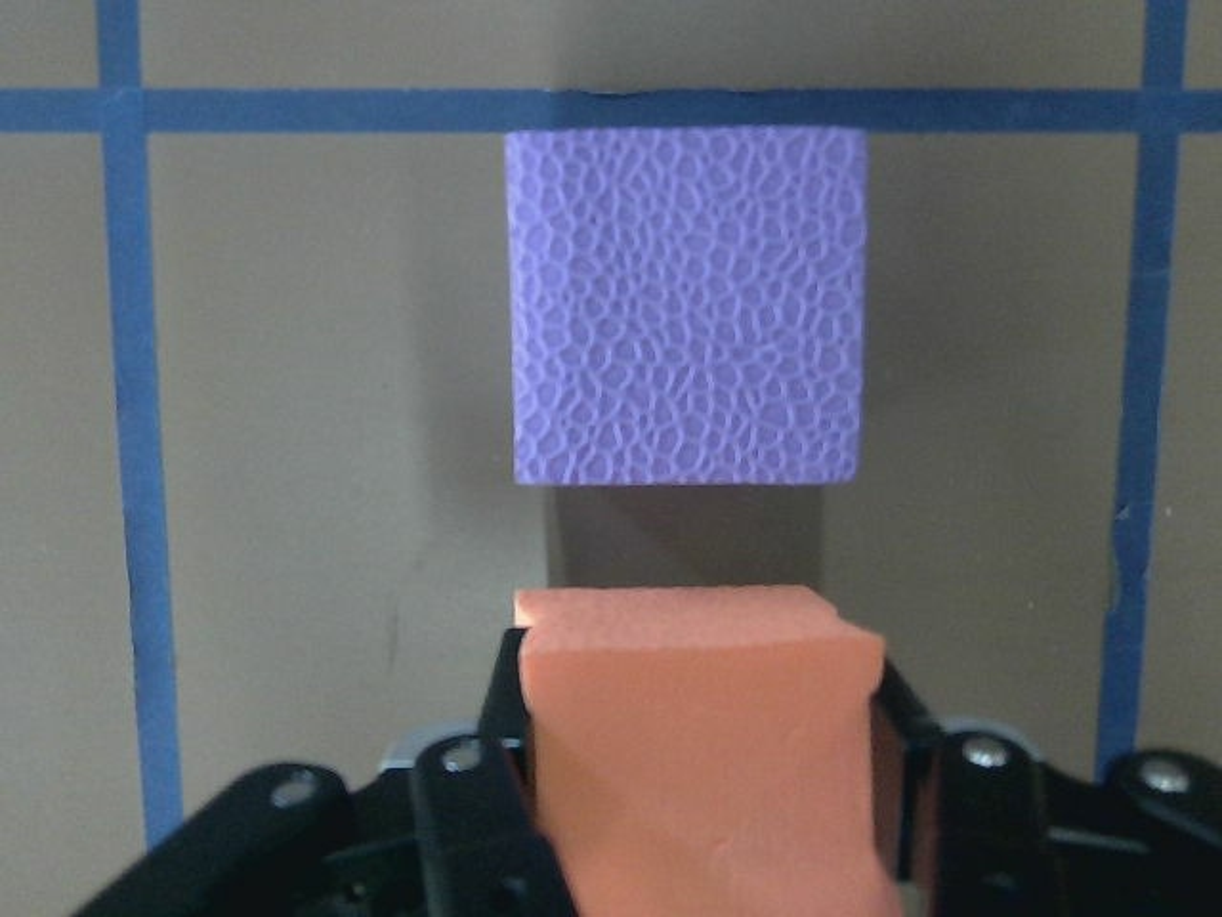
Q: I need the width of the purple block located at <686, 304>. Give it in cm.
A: 5.9
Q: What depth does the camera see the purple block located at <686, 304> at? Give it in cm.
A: 14.9
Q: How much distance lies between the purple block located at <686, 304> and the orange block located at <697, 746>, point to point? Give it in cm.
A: 7.3
